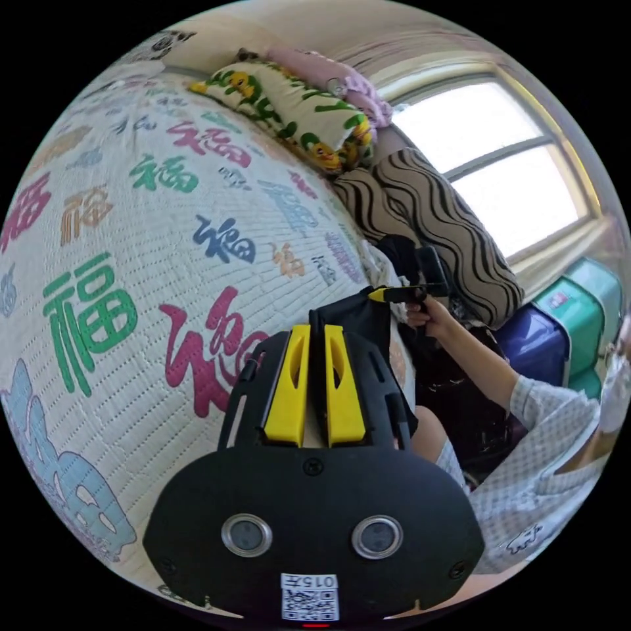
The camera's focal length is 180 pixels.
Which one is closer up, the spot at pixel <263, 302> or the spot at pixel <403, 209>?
The spot at pixel <263, 302>

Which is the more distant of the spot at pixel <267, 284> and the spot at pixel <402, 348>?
The spot at pixel <402, 348>

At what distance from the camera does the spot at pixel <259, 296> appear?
Roughly 25.2 centimeters

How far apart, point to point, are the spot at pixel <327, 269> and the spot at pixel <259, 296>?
Roughly 22.7 centimeters

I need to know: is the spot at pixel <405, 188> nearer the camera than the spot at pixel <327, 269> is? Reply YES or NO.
NO

